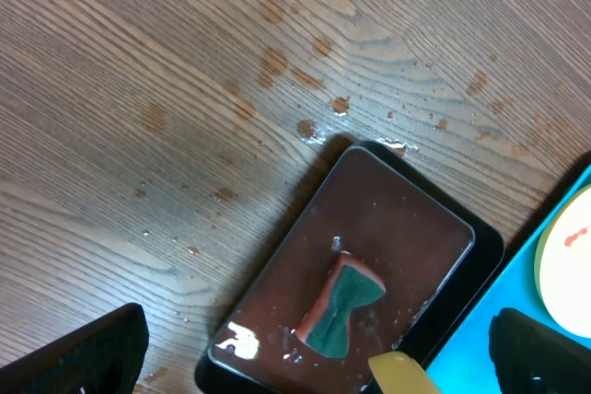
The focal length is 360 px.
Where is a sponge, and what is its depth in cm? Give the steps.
Location: (354, 288)
Endpoints: (314, 350), (366, 266)
Span in pixels = √((366 - 314)² + (350 - 266)²) = 99 px
Real span ≈ 9.4 cm
Depth = focal length × real span / span in pixels = 360 × 9.4 / 99 = 34.2 cm
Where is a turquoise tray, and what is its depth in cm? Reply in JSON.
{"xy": [461, 370], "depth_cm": 40.1}
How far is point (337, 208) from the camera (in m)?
0.34
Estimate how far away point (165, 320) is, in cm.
33.5
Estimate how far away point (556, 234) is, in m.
0.37
